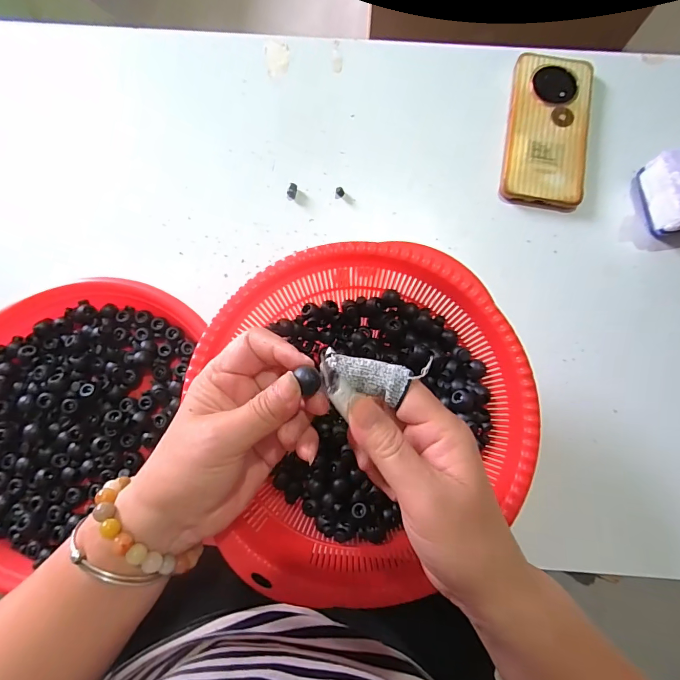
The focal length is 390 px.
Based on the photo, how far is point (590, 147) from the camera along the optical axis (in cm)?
39.0

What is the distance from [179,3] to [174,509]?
57.10 inches

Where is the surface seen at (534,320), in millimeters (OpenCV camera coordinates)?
(251, -25, 506)

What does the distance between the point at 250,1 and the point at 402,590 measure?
1.52 metres

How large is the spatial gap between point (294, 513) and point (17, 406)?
24.8cm

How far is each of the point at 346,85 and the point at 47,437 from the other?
1.426 feet

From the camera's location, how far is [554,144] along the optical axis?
383 mm

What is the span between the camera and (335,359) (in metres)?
0.21

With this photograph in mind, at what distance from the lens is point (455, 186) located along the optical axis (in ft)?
1.28

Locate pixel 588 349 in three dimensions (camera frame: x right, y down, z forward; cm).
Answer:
(29.9, 1.1, 47.2)

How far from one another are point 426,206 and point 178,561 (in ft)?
1.16

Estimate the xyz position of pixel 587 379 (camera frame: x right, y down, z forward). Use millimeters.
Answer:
(302, 48, 478)

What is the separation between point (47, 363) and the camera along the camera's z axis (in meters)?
0.34

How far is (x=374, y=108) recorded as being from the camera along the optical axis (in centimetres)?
40.4

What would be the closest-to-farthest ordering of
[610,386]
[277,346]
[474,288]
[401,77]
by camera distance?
[277,346] < [474,288] < [401,77] < [610,386]

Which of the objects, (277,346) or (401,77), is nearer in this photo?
(277,346)

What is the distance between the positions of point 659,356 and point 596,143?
230 mm

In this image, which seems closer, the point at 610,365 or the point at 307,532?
the point at 307,532

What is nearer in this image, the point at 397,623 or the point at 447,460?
the point at 447,460

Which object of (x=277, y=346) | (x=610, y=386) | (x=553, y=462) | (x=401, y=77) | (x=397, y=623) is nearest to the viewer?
(x=277, y=346)

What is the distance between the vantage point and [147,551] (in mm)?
208

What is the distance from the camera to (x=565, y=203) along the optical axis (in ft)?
1.23

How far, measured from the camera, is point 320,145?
1.300 feet
